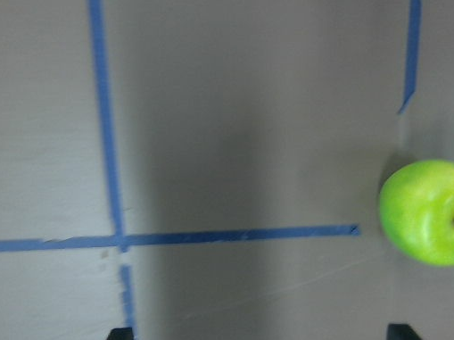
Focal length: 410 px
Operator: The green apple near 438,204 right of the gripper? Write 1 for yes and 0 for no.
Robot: 1
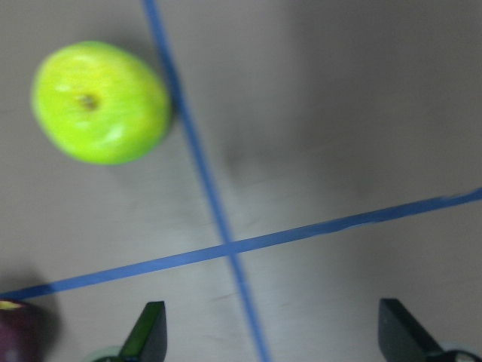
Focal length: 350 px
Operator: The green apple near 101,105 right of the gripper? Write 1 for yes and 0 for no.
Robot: 0
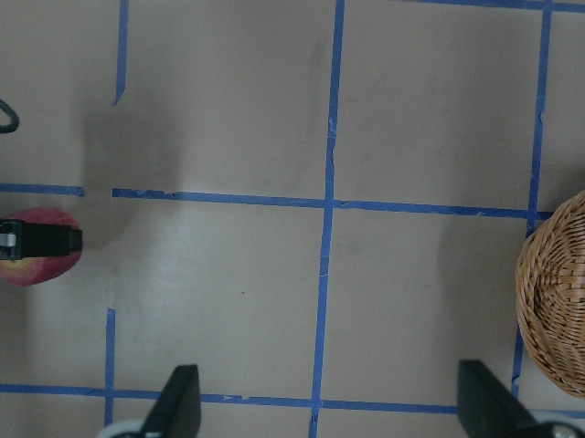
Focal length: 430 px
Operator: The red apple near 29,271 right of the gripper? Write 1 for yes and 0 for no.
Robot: 0
